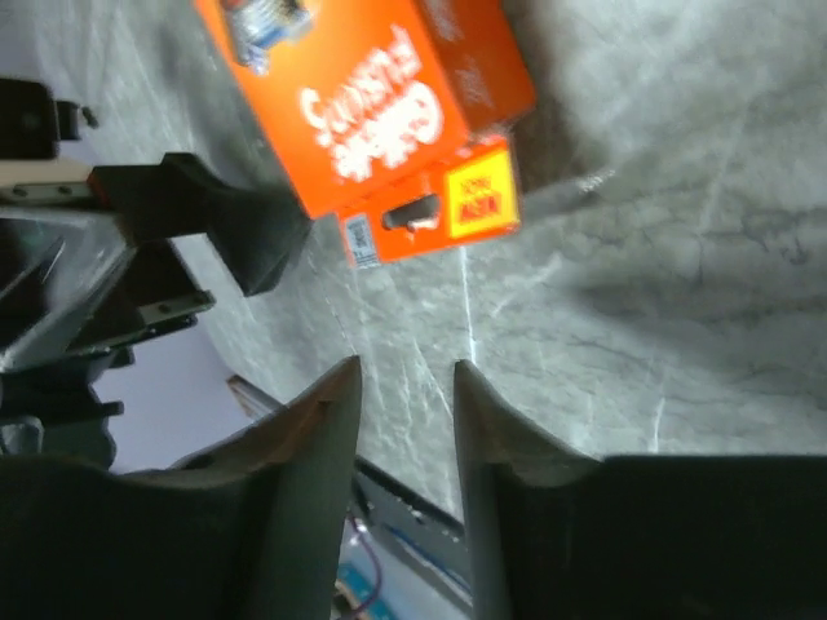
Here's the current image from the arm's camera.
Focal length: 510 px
> How far forward until the jaws are level with the orange pack? I need it in millimetres. No need to be exact. Number only.
44
> Sideways adjustment for the orange pack? I need it in millimetres. No need to be exact. Number only. Positive means right.
-7
